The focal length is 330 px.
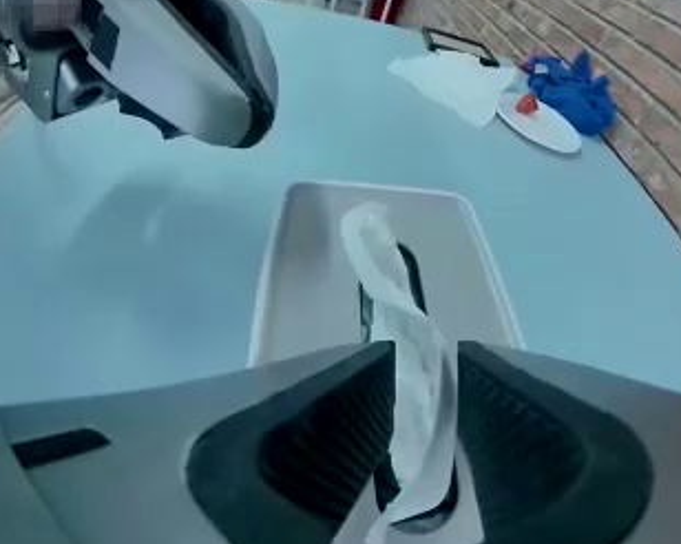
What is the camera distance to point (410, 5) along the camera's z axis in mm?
1646

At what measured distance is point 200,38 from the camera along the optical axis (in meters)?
0.116

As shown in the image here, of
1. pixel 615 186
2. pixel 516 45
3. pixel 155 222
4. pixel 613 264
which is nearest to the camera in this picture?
pixel 155 222

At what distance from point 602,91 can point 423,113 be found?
35.0cm

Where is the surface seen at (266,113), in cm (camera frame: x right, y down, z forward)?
(-3.2, -6.1, 12.6)

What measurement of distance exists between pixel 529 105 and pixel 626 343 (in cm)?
37.0

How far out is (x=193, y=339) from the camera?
0.673 ft

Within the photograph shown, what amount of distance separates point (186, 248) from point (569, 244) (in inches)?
13.31

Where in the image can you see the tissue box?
[315, 262]

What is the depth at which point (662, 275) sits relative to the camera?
27.8cm

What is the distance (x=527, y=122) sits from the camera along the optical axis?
40.3cm

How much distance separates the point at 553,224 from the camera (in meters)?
0.298

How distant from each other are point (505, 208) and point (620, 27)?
48.8cm

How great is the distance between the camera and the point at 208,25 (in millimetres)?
140

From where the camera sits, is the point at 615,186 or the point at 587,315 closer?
the point at 587,315

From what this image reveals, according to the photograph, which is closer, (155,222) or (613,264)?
(155,222)

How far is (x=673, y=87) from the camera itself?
0.284 m

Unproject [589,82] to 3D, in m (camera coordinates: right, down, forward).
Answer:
(0.438, -0.324, 0.420)
